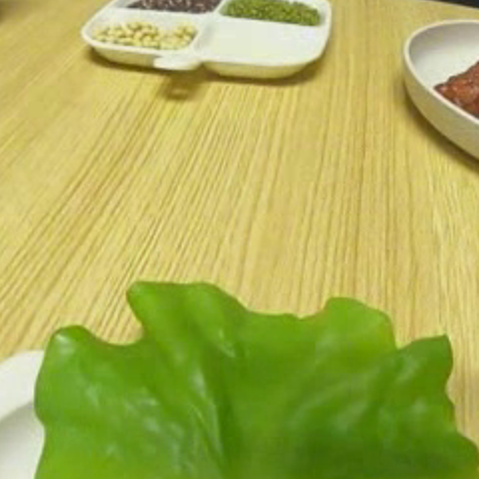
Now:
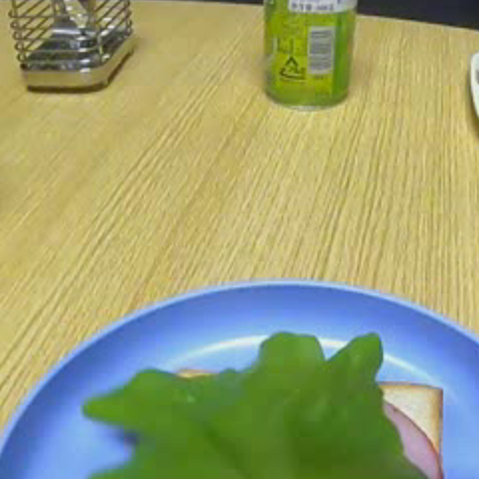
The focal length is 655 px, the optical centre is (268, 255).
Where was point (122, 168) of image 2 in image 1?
out of view
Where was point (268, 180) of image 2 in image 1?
out of view
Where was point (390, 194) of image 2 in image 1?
out of view
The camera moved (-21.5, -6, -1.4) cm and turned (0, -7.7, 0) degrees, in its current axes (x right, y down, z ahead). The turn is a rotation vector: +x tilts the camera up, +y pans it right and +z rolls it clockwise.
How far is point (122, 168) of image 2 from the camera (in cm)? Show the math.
In image 1: out of view, so can't triangulate
Depth by eye ~ 40.5 cm
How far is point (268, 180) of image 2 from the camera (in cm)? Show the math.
In image 1: out of view, so can't triangulate
Depth by eye ~ 39.6 cm
